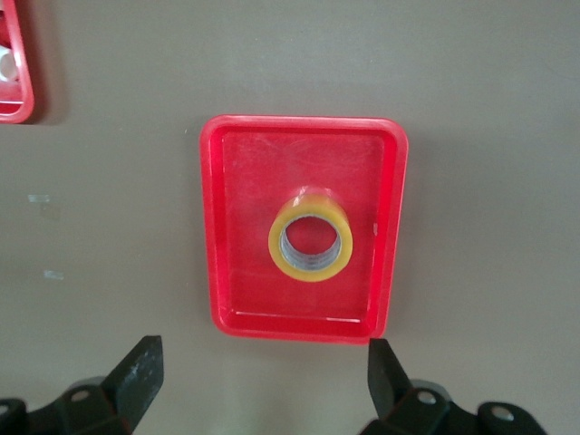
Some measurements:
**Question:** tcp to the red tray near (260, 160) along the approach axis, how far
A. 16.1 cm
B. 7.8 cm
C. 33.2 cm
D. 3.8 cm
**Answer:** C. 33.2 cm

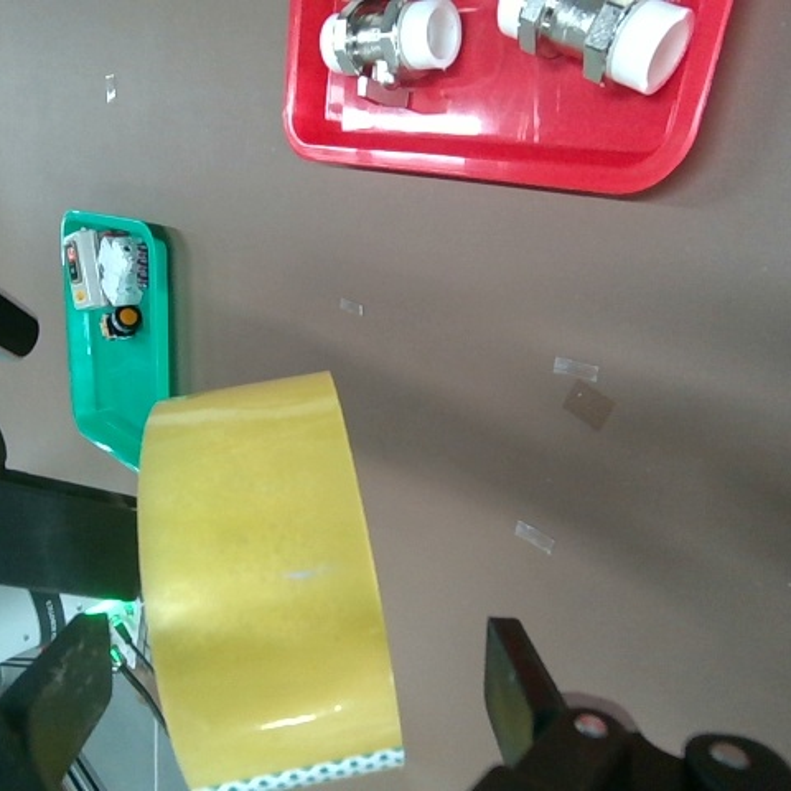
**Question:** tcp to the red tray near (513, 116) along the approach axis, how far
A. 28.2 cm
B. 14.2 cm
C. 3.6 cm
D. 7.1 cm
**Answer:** A. 28.2 cm

